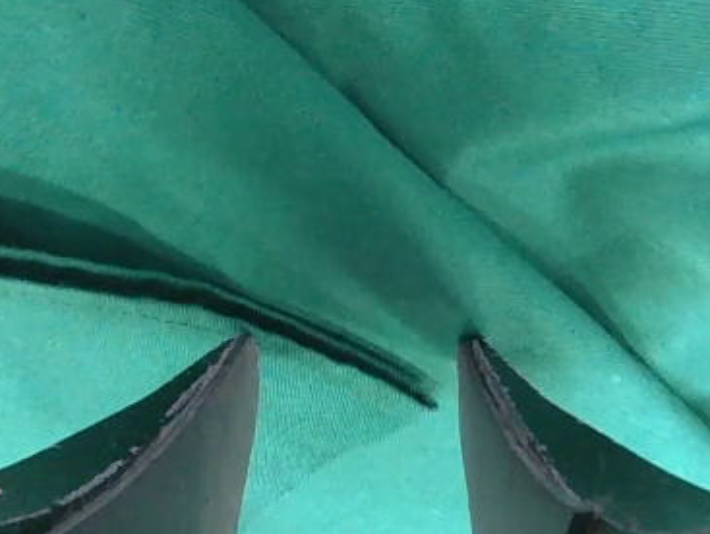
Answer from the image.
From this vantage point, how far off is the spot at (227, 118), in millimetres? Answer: 129 mm
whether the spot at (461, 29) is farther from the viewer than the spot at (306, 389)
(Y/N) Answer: N
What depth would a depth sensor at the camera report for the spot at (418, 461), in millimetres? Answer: 194 mm
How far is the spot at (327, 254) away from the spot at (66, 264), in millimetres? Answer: 51 mm
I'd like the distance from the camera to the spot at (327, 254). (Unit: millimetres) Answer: 147 mm
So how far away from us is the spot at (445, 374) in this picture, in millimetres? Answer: 169 mm
